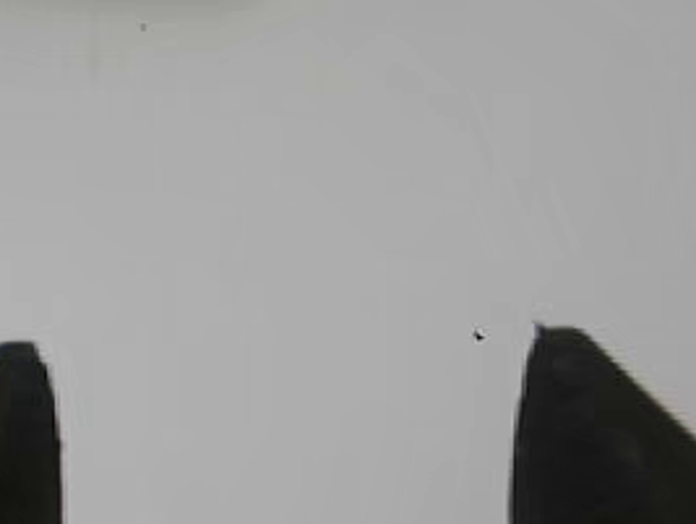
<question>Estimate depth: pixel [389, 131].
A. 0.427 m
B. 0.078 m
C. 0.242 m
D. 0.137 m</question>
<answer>A</answer>
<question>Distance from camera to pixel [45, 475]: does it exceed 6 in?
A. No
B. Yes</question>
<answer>A</answer>
